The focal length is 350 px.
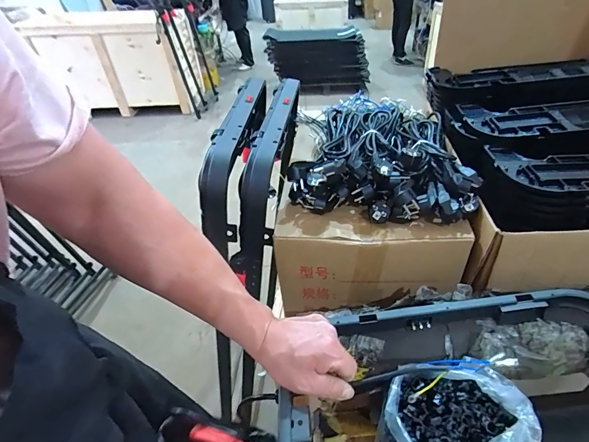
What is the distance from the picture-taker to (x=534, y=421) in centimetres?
40.4

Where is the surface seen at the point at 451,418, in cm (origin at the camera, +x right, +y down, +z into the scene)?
(20.0, 25.2, 42.8)

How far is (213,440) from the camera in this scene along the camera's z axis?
0.490m

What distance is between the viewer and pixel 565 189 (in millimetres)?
525

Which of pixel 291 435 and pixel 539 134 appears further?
pixel 539 134

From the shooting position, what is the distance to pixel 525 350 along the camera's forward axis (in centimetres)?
47.6

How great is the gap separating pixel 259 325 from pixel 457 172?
417 mm

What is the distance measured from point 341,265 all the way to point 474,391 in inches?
10.69

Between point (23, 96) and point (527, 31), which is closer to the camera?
point (23, 96)

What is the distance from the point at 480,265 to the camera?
1.811 ft

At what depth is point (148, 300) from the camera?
63.21 inches

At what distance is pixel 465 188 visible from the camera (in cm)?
56.5

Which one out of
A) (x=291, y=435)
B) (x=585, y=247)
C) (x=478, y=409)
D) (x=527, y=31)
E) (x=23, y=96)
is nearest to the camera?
(x=23, y=96)

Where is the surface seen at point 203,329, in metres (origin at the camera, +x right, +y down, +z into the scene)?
(-0.384, 0.463, 1.559)

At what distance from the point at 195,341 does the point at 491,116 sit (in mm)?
1384

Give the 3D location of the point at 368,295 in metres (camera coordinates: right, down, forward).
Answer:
(0.140, 0.140, 0.647)

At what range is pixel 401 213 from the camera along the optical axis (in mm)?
590

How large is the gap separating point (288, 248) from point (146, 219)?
10.77 inches

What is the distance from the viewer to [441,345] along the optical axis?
1.638ft

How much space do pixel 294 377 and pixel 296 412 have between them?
4.1 centimetres

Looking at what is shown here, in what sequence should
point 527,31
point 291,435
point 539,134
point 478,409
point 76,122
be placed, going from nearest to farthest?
point 76,122 < point 291,435 < point 478,409 < point 539,134 < point 527,31

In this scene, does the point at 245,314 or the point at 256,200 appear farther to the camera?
the point at 256,200

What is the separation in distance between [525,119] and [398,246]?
410 mm
